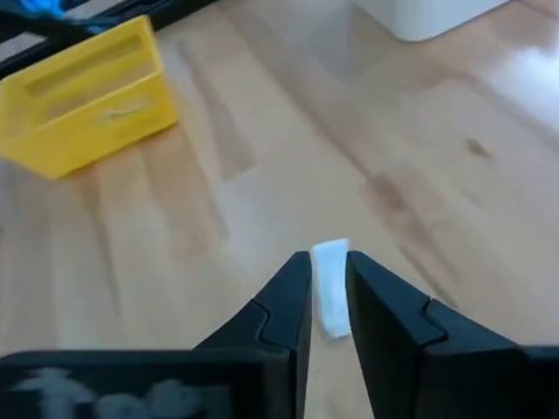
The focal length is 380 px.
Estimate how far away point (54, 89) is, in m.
0.371
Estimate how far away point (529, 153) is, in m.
0.242
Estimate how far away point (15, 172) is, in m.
0.366
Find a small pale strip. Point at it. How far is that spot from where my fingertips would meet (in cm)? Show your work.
Where the fingertips would meet: pixel (337, 274), depth ≈ 10.9 cm
Small pale strip: pixel (330, 286), depth ≈ 22.4 cm
Ahead = object depth - fingertip depth = 22.4 - 10.9 = 11.5 cm
Right of the fingertips ≈ 0.7 cm
Down from the fingertips ≈ 2.7 cm
Straight-line distance = √(ahead² + right² + down²) = √(11.5² + 0.7² + 2.7²) = 11.8 cm
